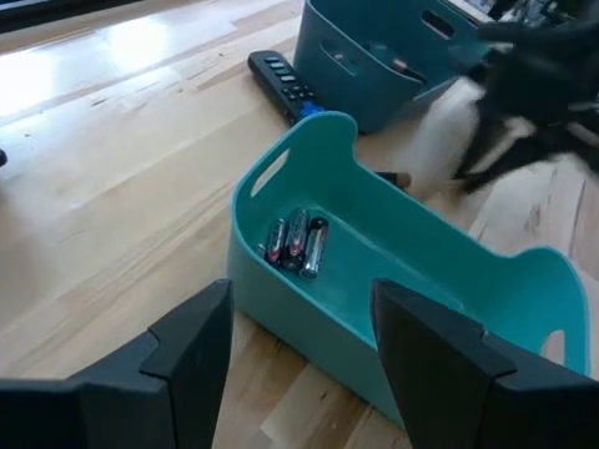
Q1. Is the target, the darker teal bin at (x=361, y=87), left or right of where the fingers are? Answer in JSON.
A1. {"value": "right"}

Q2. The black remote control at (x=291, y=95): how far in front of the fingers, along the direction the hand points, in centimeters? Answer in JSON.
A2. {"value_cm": 30.1}

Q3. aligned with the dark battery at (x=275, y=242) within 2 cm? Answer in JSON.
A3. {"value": false}

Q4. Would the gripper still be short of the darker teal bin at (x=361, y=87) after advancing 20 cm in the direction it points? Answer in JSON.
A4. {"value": true}

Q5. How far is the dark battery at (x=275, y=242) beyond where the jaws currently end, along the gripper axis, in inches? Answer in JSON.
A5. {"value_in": 6.8}

